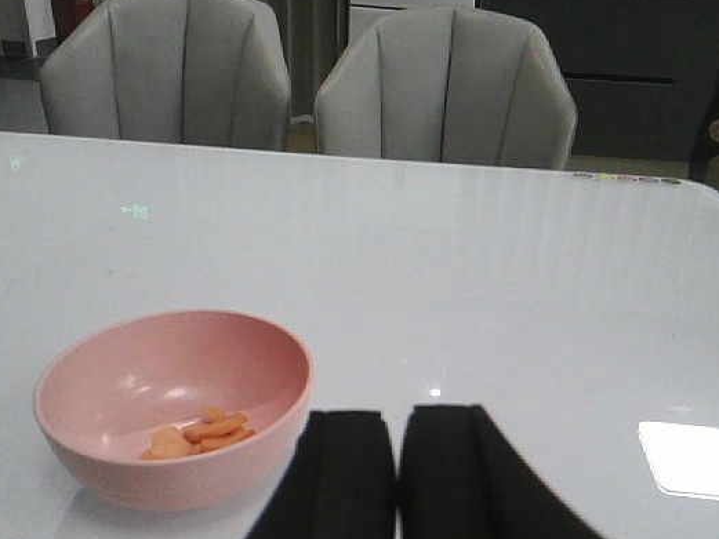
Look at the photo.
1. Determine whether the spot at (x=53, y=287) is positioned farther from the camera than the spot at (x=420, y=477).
yes
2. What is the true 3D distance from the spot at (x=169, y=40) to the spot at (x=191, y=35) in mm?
45 mm
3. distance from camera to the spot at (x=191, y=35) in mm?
1379 mm
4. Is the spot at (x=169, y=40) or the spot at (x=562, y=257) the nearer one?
the spot at (x=562, y=257)
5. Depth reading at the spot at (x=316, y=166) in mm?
870 mm
